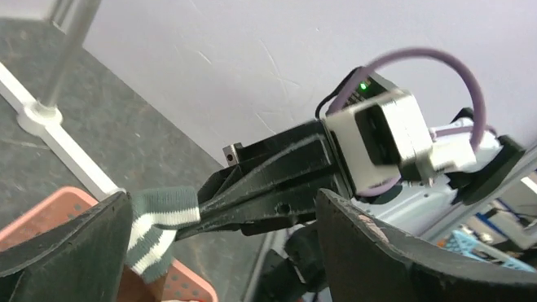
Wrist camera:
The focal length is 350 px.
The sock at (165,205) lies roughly 0.082 meters from the fingertips.
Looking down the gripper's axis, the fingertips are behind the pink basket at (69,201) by 0.121 meters.
